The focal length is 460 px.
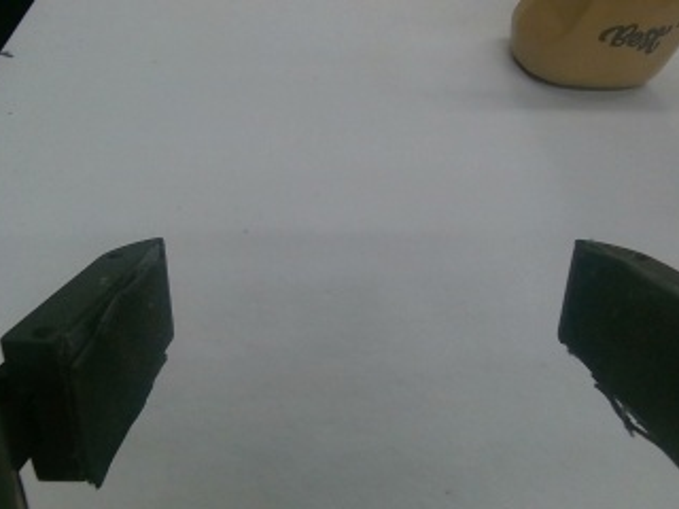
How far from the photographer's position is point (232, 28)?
27.2 cm

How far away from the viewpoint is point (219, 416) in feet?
0.427

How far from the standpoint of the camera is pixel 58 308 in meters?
0.067

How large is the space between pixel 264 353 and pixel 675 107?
0.262 meters

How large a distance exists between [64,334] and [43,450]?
0.70 inches

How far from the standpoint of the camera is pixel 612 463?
133mm

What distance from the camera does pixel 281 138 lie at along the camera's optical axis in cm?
21.1

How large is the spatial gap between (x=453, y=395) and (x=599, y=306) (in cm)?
6.4

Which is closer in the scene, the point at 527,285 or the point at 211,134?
the point at 527,285

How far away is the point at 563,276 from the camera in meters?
0.175

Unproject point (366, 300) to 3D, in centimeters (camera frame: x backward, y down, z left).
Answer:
(-16.0, 1.6, -0.9)

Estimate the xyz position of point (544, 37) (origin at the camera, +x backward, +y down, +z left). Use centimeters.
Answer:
(-24.4, -11.4, -10.7)

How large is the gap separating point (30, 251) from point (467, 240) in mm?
162

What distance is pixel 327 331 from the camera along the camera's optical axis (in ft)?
0.495

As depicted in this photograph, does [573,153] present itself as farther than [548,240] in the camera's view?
Yes

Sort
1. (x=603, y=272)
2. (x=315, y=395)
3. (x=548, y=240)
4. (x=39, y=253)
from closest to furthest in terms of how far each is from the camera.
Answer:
(x=603, y=272), (x=315, y=395), (x=39, y=253), (x=548, y=240)

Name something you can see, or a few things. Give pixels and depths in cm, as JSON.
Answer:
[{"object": "cup", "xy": [601, 41], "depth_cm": 23.2}]

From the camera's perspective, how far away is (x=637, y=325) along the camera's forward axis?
0.264 ft
